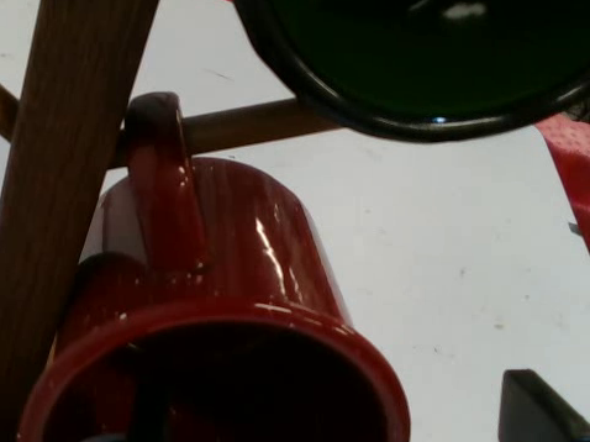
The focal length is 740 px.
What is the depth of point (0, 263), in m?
0.198
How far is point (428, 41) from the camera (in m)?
0.142
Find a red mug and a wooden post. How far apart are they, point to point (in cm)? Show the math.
Red mug: at (204, 277), depth ≈ 18.1 cm
Wooden post: at (94, 12), depth ≈ 15.6 cm
Offset across the image ≈ 6.0 cm
Depth offset = 18.1 − 15.6 = 2.5 cm
Straight-line distance = √(offset across the image² + depth offset²) = √(6.0² + 2.5²) = 6.5 cm
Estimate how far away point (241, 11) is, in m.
0.128
